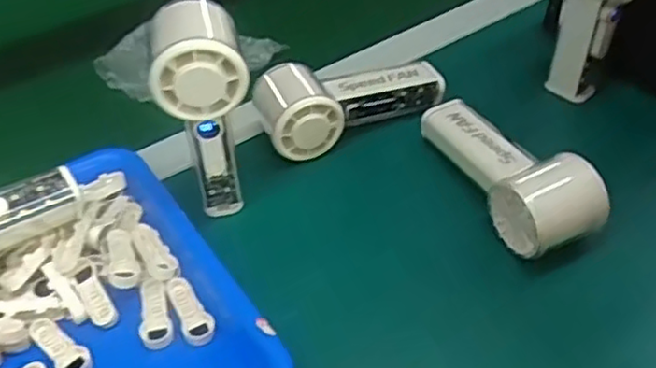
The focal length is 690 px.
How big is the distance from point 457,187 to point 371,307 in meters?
0.11

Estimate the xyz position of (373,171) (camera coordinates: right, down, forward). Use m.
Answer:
(0.035, -0.010, 0.533)

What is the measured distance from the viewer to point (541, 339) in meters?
0.46

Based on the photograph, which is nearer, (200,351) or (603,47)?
(200,351)

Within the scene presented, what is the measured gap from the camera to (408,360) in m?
0.47

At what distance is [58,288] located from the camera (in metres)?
0.44

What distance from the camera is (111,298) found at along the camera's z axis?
17.24 inches

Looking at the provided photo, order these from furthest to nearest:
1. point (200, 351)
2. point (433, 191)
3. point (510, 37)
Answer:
point (510, 37) > point (433, 191) > point (200, 351)

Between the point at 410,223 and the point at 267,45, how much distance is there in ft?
0.76

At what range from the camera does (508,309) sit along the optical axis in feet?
1.53

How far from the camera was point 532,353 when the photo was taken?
1.504ft

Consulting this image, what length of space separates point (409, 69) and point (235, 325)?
264 millimetres

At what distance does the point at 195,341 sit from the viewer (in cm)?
42.5

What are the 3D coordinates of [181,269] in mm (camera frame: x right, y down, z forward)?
(-97, 57, 456)

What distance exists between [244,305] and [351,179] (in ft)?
0.51

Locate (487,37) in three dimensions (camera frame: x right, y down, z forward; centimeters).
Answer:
(15.5, -14.2, 66.8)

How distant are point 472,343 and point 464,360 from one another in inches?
0.49

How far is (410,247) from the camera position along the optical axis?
0.50 m

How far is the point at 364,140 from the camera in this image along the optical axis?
0.55 meters

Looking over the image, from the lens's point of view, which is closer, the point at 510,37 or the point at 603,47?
the point at 603,47

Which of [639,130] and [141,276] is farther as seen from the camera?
[639,130]

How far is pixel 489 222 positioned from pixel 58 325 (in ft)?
0.96

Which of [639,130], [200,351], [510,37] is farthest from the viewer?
[510,37]
